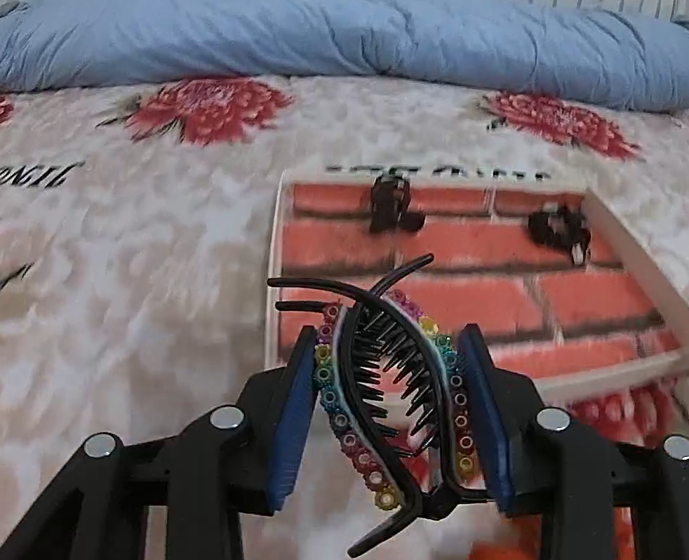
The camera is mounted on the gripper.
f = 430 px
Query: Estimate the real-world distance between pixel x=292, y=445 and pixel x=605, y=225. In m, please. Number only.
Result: 0.428
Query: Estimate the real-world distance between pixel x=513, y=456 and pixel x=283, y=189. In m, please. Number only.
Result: 0.340
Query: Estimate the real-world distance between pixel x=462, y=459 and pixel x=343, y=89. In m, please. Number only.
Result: 0.669
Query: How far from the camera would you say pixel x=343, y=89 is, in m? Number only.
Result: 0.663
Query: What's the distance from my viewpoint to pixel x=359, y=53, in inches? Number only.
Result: 27.1
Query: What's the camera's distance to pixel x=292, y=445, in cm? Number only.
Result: 8.4
